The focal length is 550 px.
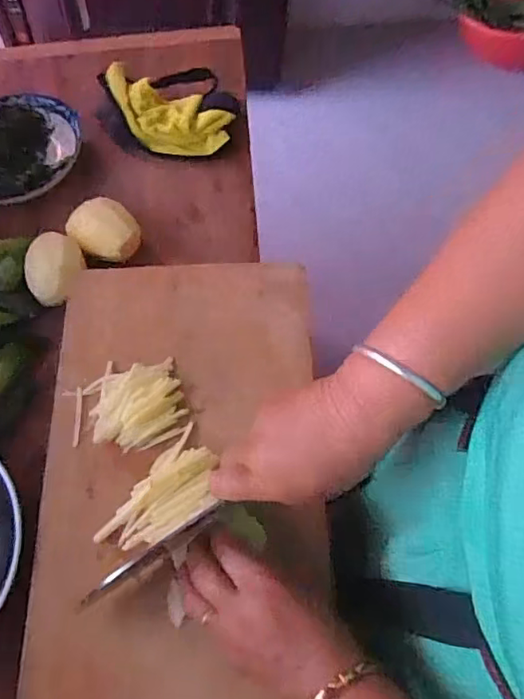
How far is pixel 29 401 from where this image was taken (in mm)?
541

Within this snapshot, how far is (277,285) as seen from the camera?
548mm

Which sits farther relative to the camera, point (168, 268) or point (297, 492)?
point (168, 268)

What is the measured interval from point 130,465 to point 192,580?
0.381ft

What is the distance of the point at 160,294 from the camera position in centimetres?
53.7

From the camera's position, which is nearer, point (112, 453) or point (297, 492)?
point (297, 492)

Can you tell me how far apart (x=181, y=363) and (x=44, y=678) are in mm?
275

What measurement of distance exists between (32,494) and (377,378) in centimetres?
33.5

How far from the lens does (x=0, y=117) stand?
674mm

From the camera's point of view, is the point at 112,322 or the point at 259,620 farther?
the point at 112,322

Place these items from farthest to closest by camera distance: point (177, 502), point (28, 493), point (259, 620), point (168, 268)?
point (168, 268) > point (28, 493) > point (177, 502) > point (259, 620)

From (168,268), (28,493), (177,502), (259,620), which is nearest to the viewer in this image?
(259,620)

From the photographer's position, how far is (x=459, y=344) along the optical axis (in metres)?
0.338

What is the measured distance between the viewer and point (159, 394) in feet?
1.548

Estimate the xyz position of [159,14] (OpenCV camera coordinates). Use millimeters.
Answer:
(-314, -989, 1594)

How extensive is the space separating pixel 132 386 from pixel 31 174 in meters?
0.356

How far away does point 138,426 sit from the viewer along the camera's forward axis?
462mm

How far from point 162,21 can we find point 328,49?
0.513m

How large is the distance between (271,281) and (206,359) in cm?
10.2

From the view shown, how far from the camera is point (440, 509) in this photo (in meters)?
0.390

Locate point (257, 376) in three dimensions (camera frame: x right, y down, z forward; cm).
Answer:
(-1.0, 2.4, 50.7)

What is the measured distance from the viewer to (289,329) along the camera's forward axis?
532mm

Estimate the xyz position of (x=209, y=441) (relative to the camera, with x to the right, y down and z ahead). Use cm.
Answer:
(-5.0, 7.8, 47.3)
